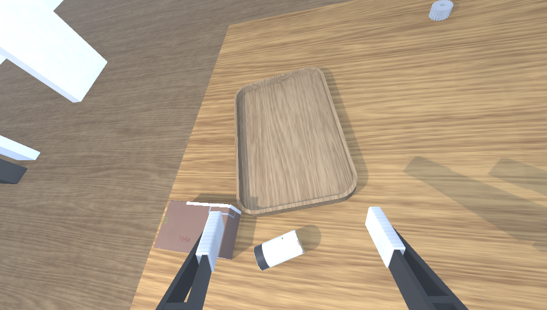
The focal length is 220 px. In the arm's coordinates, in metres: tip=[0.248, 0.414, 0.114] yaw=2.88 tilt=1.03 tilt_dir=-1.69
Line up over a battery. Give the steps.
Battery: pixel (278, 250)
Going straight down, the gripper lands at: (317, 248)
Error right in the picture ≈ -0.040 m
Error up in the picture ≈ -0.002 m
Picture right, in the arm's axes = (cos(yaw), sin(yaw)) = (cos(2.88), sin(2.88)) = (-0.966, 0.259)
Picture up, in the arm's axes = (-sin(yaw), cos(yaw)) = (-0.259, -0.966)
Move = error right · picture right + error up · picture up = -0.040 · (-0.966, 0.259) + (-0.002) · (-0.259, -0.966) = (0.039, -0.008) m
Goal = tip + move = (0.248, 0.414) + (0.039, -0.008) = (0.287, 0.406) m
Length of the move = √(0.039² + (-0.008)²) = 0.040 m
Lined up already (within 0.02 m)? 0.040 ≥ 0.02, so no
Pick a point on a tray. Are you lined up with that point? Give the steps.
Tray: pixel (289, 145)
Going straight down, the gripper lands at: (317, 248)
Error right in the picture ≈ -0.023 m
Error up in the picture ≈ 0.139 m
Picture right, in the arm's axes = (cos(yaw), sin(yaw)) = (cos(2.88), sin(2.88)) = (-0.966, 0.259)
Picture up, in the arm's axes = (-sin(yaw), cos(yaw)) = (-0.259, -0.966)
Move = error right · picture right + error up · picture up = -0.023 · (-0.966, 0.259) + 0.139 · (-0.259, -0.966) = (-0.014, -0.140) m
Goal = tip + move = (0.248, 0.414) + (-0.014, -0.140) = (0.234, 0.274) m
Length of the move = √((-0.014)² + (-0.140)²) = 0.141 m
Lined up (within 0.02 m)? 0.141 ≥ 0.02, so no
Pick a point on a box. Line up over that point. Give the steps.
Box: pixel (192, 223)
Going straight down, the gripper lands at: (317, 248)
Error right in the picture ≈ -0.142 m
Error up in the picture ≈ 0.031 m
Picture right, in the arm's axes = (cos(yaw), sin(yaw)) = (cos(2.88), sin(2.88)) = (-0.966, 0.259)
Picture up, in the arm's axes = (-sin(yaw), cos(yaw)) = (-0.259, -0.966)
Move = error right · picture right + error up · picture up = -0.142 · (-0.966, 0.259) + 0.031 · (-0.259, -0.966) = (0.129, -0.067) m
Goal = tip + move = (0.248, 0.414) + (0.129, -0.067) = (0.377, 0.347) m
Length of the move = √(0.129² + (-0.067)²) = 0.145 m
Lined up already (within 0.02 m)? 0.145 ≥ 0.02, so no
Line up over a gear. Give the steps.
Gear: pixel (440, 10)
Going straight down, the gripper lands at: (317, 248)
Error right in the picture ≈ 0.234 m
Error up in the picture ≈ 0.335 m
Picture right, in the arm's axes = (cos(yaw), sin(yaw)) = (cos(2.88), sin(2.88)) = (-0.966, 0.259)
Picture up, in the arm's axes = (-sin(yaw), cos(yaw)) = (-0.259, -0.966)
Move = error right · picture right + error up · picture up = 0.234 · (-0.966, 0.259) + 0.335 · (-0.259, -0.966) = (-0.313, -0.263) m
Goal = tip + move = (0.248, 0.414) + (-0.313, -0.263) = (-0.065, 0.151) m
Length of the move = √((-0.313)² + (-0.263)²) = 0.409 m
Lined up already (within 0.02 m)? 0.409 ≥ 0.02, so no
